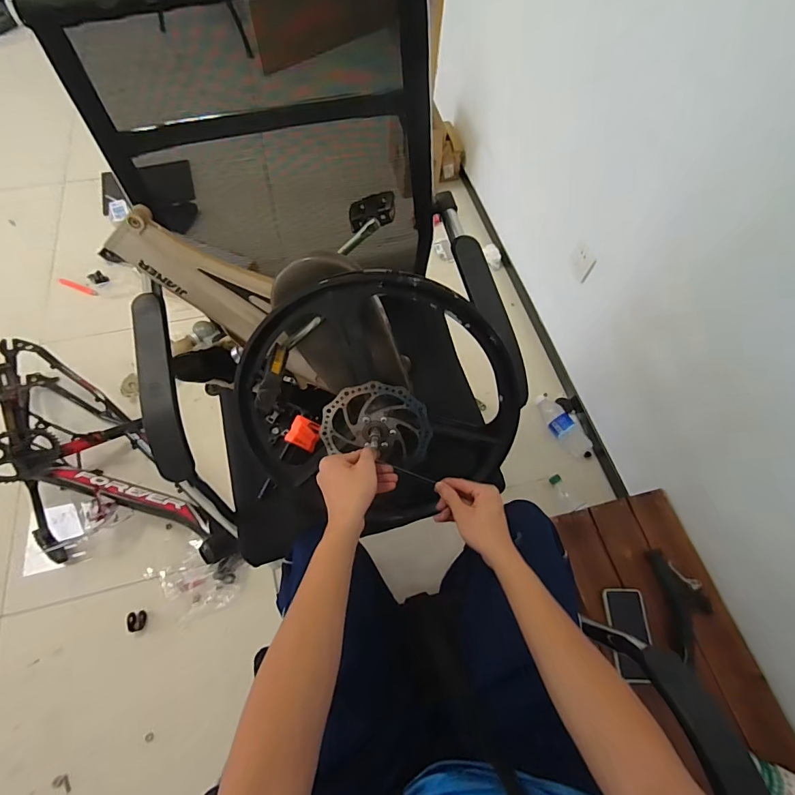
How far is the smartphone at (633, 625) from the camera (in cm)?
83.0
